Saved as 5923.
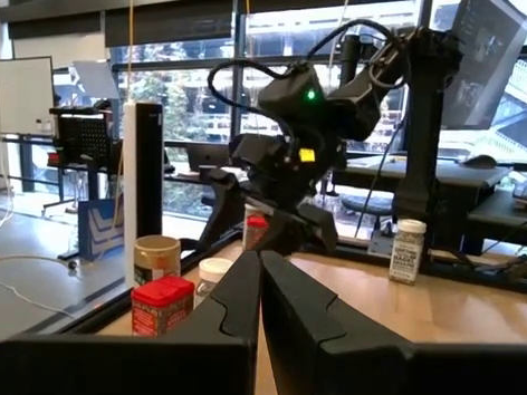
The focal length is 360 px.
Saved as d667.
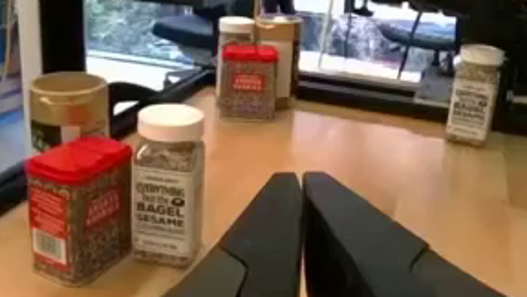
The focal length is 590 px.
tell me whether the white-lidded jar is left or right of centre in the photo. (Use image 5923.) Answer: right
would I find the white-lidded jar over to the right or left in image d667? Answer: left
